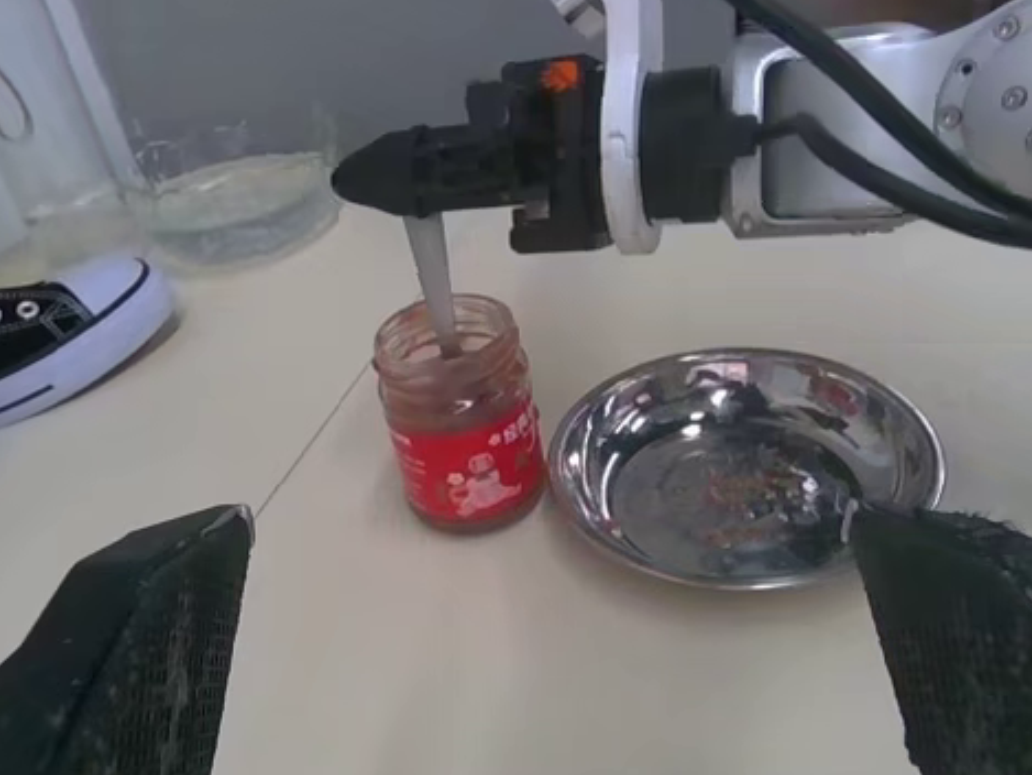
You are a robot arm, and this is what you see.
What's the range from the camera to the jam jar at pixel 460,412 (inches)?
12.9 inches
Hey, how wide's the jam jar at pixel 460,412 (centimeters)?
5.6 centimeters
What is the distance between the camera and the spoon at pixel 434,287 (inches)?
12.7 inches
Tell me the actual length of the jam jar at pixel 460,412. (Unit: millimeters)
81 millimeters
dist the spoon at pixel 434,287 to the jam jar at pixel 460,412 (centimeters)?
4.8 centimeters
